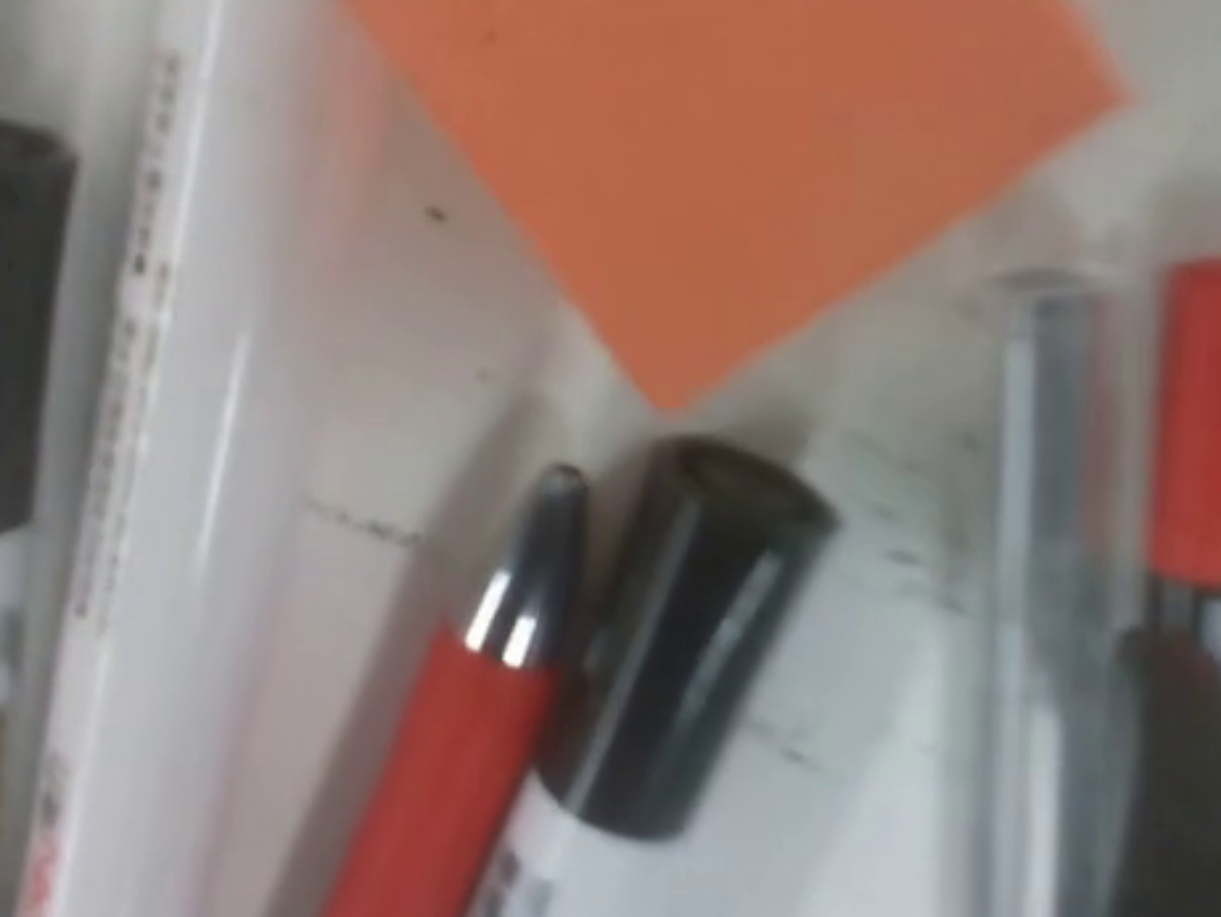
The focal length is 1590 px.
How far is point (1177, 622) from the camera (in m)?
0.137
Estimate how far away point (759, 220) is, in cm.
9.9
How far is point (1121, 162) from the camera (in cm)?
13.3
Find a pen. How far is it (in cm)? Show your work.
Position in the image: (484, 685)
Opposite edges: (392, 752), (510, 800)
Size in pixels = sqrt((510 - 392)**2 + (800 - 752)**2) = 127 px
Real size ~ 1.1 cm
Depth = focal length * real size / size in pixels = 1590 * 1.1 / 127 = 13.8 cm
